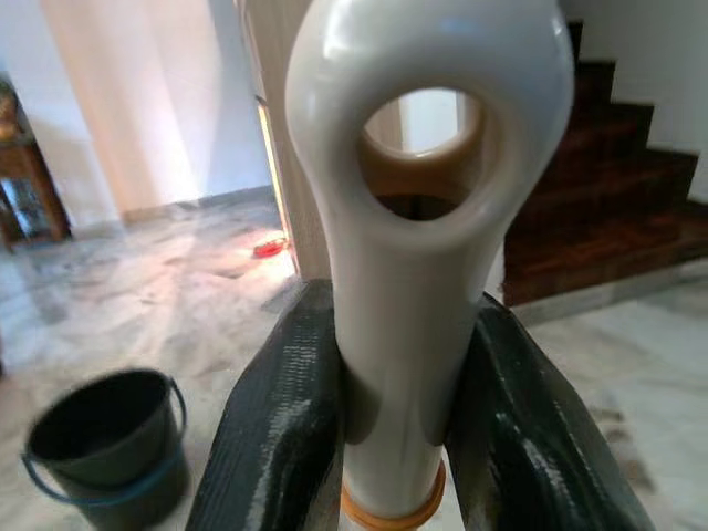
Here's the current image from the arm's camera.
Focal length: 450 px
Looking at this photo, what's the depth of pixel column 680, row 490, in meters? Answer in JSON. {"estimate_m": 0.867}
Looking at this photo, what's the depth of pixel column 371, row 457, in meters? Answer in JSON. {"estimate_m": 0.080}
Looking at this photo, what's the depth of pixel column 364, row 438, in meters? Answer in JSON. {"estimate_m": 0.076}
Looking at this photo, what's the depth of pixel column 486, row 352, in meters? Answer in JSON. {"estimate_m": 0.068}
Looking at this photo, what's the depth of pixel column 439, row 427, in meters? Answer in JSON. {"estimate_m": 0.078}
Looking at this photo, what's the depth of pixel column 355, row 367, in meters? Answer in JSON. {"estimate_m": 0.067}
